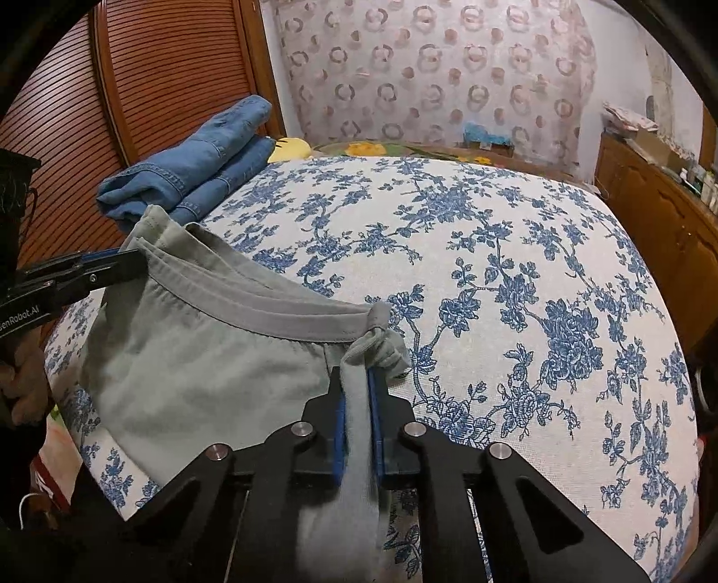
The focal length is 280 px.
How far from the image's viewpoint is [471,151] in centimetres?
115.7

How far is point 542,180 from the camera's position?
271mm

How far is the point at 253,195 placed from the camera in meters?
0.311

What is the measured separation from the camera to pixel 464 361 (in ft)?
0.430

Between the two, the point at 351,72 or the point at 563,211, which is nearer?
the point at 563,211

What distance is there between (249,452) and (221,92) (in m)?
1.238

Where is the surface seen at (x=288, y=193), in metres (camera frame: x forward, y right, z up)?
(0.293, -0.080, 0.128)

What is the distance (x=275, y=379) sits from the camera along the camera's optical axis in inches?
5.19

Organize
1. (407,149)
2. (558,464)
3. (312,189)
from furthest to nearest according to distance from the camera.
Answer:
(407,149), (312,189), (558,464)

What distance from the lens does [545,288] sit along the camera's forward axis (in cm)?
15.5

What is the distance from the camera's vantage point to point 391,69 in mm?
1354

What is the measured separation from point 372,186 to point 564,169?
1953mm

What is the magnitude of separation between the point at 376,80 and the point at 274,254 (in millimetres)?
1939

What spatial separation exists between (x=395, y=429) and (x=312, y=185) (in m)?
0.288

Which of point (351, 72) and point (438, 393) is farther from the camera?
point (351, 72)

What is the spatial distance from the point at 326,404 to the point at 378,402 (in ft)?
0.059

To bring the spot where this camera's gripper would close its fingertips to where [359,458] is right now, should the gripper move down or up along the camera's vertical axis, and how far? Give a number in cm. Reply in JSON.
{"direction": "down", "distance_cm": 2.1}

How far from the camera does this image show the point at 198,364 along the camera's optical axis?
0.451ft

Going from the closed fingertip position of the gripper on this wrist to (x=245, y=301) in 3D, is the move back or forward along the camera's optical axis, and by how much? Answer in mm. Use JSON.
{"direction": "forward", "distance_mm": 28}

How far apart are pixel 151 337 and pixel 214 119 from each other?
0.375 m

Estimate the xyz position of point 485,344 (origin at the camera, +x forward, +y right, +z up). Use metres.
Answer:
(0.136, 0.066, -0.020)

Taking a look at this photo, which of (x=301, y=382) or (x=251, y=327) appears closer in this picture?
(x=301, y=382)

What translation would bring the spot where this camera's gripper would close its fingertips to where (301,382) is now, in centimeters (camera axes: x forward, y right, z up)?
(0.1, -2.9, 0.0)

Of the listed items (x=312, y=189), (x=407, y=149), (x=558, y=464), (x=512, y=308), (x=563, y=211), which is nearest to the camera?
(x=558, y=464)

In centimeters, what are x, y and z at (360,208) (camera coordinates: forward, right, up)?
(24.4, 0.1, 8.9)

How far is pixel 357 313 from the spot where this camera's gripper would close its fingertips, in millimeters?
37

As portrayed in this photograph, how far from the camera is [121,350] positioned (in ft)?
0.455
